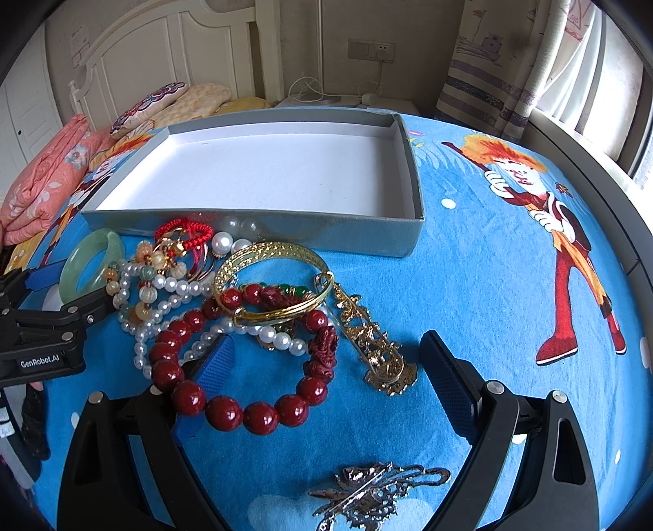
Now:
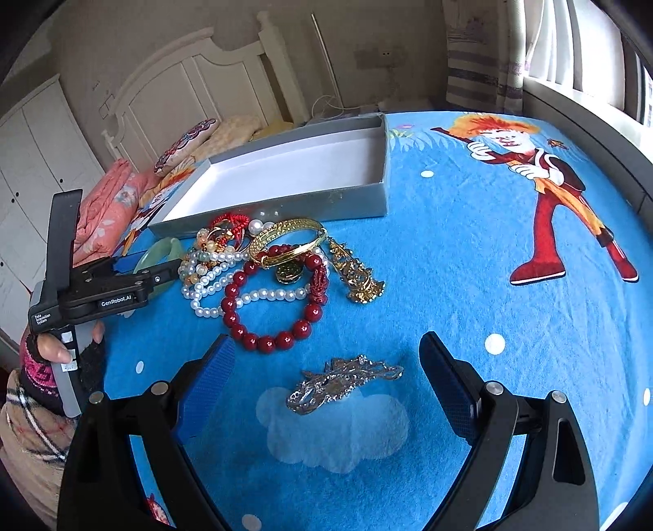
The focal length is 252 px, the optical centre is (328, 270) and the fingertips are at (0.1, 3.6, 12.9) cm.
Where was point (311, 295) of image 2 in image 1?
[310, 365]
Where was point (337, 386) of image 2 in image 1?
[365, 505]
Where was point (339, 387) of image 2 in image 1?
[368, 506]
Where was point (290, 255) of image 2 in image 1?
[286, 312]
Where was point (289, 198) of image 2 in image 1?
[275, 212]
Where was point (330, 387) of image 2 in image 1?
[360, 506]
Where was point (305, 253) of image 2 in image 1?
[305, 310]
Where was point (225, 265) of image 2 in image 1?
[177, 300]
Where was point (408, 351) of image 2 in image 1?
[438, 451]
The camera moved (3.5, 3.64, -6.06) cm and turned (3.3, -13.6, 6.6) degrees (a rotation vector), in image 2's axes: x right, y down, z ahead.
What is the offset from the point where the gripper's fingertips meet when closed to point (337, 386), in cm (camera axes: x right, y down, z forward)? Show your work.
Match in image 1: (365, 505)
Lens distortion: too large to triangulate
Depth ≈ 11.4 cm
Right of the camera ≈ 0.5 cm
Down from the camera ≈ 5.7 cm
Offset = (right, down, depth) − fingertips = (0.5, 5.7, 11.4) − (0.1, 3.6, 12.9) = (0.4, 2.1, -1.5) cm
If I closed now, would that point be between the fingertips? maybe
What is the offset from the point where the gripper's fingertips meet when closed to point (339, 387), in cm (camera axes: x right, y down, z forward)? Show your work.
Match in image 1: (368, 506)
Lens distortion: too large to triangulate
Depth ≈ 11.3 cm
Right of the camera ≈ 0.5 cm
Down from the camera ≈ 5.7 cm
Offset = (right, down, depth) − fingertips = (0.5, 5.7, 11.3) − (0.1, 3.6, 12.9) = (0.4, 2.1, -1.6) cm
If I closed now, would that point be between the fingertips? maybe
